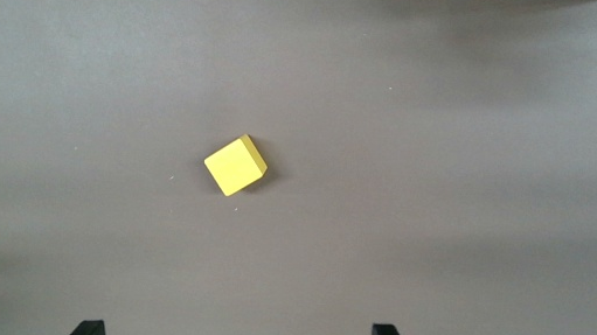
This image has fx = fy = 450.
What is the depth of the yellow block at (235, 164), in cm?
50.1
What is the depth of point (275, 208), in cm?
55.2
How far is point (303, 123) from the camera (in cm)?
52.9
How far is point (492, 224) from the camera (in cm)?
52.1
